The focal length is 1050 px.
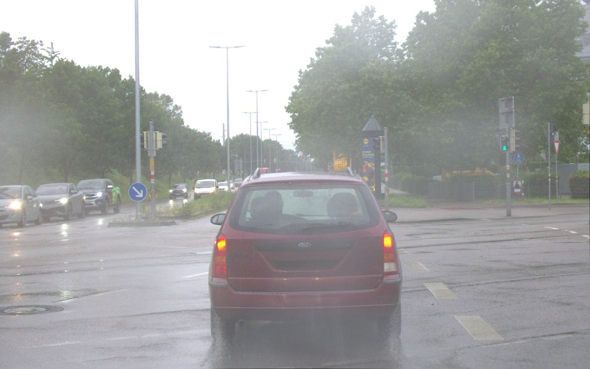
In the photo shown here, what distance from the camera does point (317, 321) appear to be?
812cm

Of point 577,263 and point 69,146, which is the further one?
point 69,146

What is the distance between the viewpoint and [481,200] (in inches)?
2741

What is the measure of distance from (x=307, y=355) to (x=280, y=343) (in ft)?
1.50

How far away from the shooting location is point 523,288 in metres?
13.4

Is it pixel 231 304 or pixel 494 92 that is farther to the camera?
pixel 494 92

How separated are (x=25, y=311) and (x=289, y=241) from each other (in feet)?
15.3

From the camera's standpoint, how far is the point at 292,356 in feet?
28.1

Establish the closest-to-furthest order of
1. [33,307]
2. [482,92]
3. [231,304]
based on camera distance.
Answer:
1. [231,304]
2. [33,307]
3. [482,92]

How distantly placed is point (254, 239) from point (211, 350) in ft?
3.03

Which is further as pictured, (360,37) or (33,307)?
(360,37)

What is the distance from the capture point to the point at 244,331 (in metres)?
8.27

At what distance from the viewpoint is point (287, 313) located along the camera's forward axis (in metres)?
8.09

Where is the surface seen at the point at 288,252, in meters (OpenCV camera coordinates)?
(-0.04, 0.55, 8.15)

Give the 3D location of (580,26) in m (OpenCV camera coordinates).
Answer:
(18.25, -9.70, 66.82)

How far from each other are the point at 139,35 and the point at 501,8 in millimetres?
39443

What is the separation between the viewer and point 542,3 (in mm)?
67813

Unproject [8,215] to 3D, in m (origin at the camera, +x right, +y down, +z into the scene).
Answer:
(-9.81, 1.19, 36.33)

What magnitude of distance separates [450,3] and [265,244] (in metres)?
66.7

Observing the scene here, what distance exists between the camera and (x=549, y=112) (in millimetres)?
68179

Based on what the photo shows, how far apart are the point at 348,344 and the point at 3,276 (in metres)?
9.19

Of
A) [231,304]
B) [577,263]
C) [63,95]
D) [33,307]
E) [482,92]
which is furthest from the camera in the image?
[63,95]

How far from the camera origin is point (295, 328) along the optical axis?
814 cm
